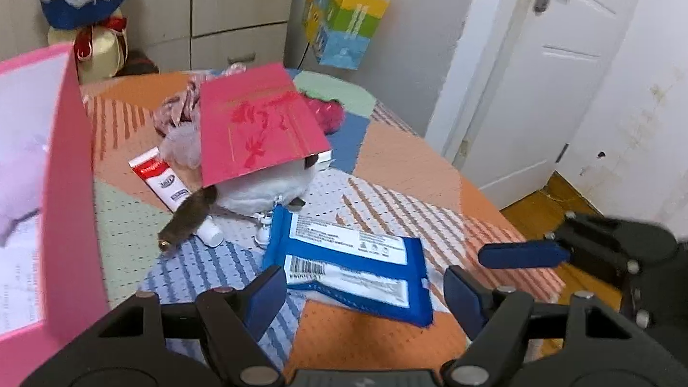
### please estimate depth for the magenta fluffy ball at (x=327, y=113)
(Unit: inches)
14.9 in

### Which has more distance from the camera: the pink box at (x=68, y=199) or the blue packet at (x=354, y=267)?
the blue packet

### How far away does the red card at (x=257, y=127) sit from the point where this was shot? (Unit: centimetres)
25.8 cm

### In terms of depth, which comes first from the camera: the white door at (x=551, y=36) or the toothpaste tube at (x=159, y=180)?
the toothpaste tube

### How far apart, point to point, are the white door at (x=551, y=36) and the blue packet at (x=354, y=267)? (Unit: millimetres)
818 mm

